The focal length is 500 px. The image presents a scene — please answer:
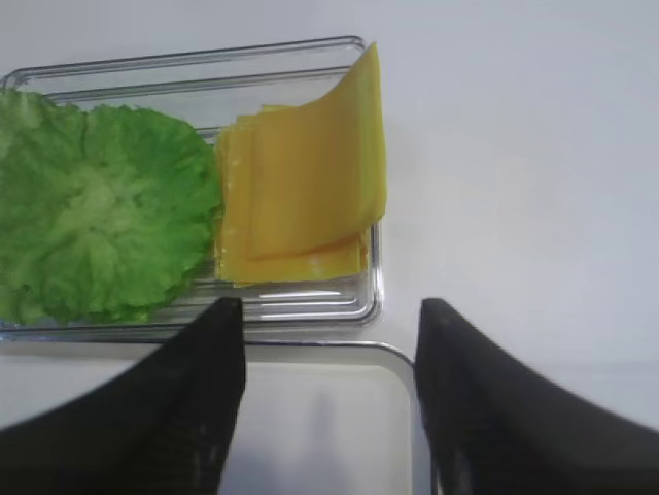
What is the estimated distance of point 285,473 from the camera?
257mm

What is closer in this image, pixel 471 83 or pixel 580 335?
pixel 580 335

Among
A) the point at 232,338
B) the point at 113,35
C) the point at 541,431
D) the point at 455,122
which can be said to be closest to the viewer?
the point at 541,431

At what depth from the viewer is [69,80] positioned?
1.104ft

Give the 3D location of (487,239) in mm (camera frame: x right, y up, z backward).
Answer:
(85, -4, -277)

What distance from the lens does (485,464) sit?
0.073 meters

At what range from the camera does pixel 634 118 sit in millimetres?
284

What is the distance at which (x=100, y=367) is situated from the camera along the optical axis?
0.933 ft

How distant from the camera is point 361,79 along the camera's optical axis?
23.1 cm

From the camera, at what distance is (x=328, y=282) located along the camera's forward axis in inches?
10.40

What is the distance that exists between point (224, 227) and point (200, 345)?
17.4 centimetres

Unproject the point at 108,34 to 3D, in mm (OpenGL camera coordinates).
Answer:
(-154, 136, -349)

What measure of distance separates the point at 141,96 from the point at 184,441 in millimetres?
295

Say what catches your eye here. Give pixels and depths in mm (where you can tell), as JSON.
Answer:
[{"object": "clear box", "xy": [372, 270]}, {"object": "cheese", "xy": [299, 197], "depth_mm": 254}]

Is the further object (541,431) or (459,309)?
(459,309)

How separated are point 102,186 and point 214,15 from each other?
0.147 metres

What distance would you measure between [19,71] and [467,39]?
299mm

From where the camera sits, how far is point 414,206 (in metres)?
0.287
